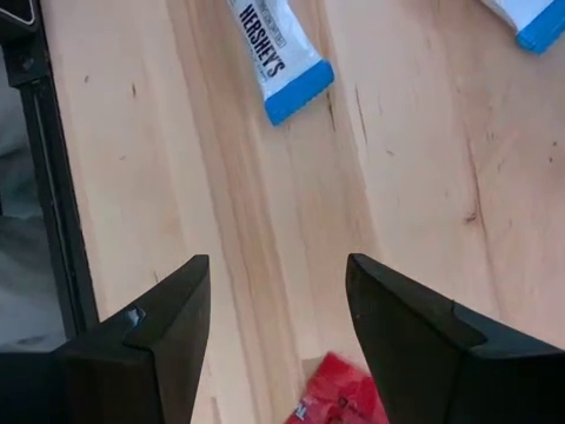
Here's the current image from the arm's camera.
**Kindly provide the distance between the red packet at (340, 396) and the spot at (407, 229).**
The distance is about 7.9 cm.

**Report the depth value at the spot at (128, 65).**
Somewhere near 18.3 cm.

**What is the distance between the camera and the spot at (326, 253)?**
Its depth is about 17.5 cm.

**Less than 7 cm from the camera: is that where the spot at (407, 229) is? True or false?**
false

**Quick one: depth of the spot at (228, 225)?**
Its depth is about 17.9 cm.

**Compute the norm of the vector from the spot at (135, 117) to the spot at (326, 253).**
roughly 11.3 cm

**depth of the red packet at (340, 396)**
Around 17.1 cm.

